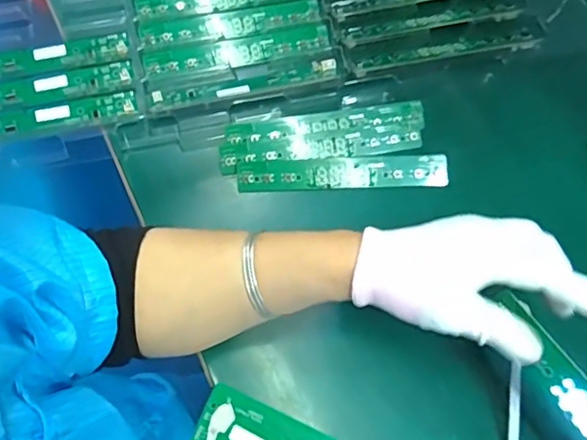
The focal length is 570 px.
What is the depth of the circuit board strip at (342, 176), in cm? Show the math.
Edge pixels: (236, 176), (448, 170)
Physical span ≈ 18.4 cm
Span in pixels = sqrt((448 - 236)^2 + (176 - 170)^2) = 212 px
Depth = focal length * physical span / span in pixels = 570 * 18.4 / 212 = 49.5 cm
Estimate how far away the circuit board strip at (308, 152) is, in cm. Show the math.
Edge pixels: (219, 161), (422, 138)
Physical span ≈ 18.0 cm
Span in pixels = sqrt((422 - 219)^2 + (161 - 138)^2) = 204 px
Depth = focal length * physical span / span in pixels = 570 * 18.0 / 204 = 50.3 cm
